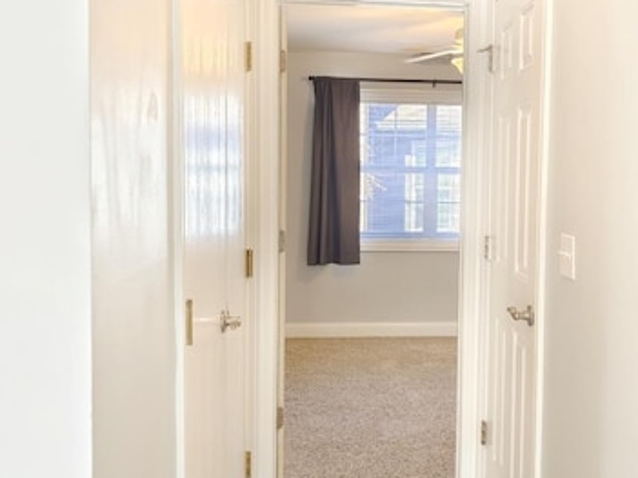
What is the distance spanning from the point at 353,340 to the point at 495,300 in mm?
3024

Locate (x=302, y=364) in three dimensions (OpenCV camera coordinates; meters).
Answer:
(-0.10, 0.90, 4.83)

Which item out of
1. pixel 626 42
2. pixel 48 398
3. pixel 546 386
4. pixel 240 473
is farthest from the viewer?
pixel 240 473

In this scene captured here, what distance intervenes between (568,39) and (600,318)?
75cm

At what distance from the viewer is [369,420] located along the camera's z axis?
3.70 metres

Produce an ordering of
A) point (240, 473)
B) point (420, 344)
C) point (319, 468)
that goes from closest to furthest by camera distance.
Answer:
1. point (240, 473)
2. point (319, 468)
3. point (420, 344)

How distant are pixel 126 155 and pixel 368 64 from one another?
15.0ft

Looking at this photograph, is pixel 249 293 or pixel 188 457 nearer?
pixel 188 457

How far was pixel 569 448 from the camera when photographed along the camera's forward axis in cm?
165

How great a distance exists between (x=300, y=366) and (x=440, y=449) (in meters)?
1.69

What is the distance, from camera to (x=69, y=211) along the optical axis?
85 centimetres

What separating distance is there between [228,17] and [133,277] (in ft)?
3.99

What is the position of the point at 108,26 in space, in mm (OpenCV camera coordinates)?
(-281, -289, 937)

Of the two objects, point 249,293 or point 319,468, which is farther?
point 319,468

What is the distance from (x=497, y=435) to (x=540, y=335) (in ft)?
2.45

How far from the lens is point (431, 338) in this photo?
5485 millimetres

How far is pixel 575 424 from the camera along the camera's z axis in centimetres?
161

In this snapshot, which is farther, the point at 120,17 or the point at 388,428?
the point at 388,428

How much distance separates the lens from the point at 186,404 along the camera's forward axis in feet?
4.86

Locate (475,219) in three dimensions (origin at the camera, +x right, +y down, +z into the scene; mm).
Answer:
(638, -81, 2618)

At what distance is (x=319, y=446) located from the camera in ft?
11.1

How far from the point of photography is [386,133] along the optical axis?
5.46m

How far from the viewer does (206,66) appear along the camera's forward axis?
1.70 m
